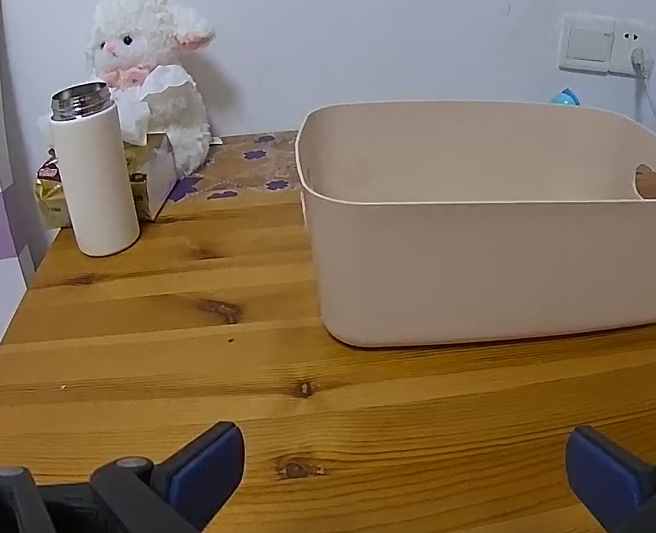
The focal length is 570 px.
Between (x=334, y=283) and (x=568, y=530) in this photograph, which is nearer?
(x=568, y=530)

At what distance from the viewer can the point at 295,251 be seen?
510 mm

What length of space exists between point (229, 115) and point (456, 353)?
0.519 meters

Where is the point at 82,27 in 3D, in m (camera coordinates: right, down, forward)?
(-0.335, -0.317, 0.668)

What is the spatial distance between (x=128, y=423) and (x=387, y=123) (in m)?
0.324

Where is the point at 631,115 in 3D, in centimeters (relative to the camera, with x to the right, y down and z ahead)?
(48.8, -25.7, 82.1)

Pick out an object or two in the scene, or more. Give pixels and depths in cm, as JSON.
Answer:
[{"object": "beige plastic bin", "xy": [506, 271], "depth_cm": 34.2}, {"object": "white plush lamb", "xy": [151, 64], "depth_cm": 61.1}, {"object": "wooden table", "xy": [177, 347], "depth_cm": 40.6}, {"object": "white flask", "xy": [95, 179], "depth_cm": 48.2}, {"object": "tissue box", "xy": [154, 171], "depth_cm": 57.6}]

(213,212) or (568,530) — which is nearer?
(568,530)

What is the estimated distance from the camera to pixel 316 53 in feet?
2.406

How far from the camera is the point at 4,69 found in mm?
677

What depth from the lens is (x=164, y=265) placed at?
502mm

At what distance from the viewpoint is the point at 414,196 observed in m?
0.527

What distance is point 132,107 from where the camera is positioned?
1.855 ft

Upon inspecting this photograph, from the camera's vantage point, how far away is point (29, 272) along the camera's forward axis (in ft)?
2.415

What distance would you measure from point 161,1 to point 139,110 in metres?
0.149

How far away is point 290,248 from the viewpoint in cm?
51.7

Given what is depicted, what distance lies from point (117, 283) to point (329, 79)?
42.4 centimetres

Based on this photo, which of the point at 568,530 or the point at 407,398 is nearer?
the point at 568,530
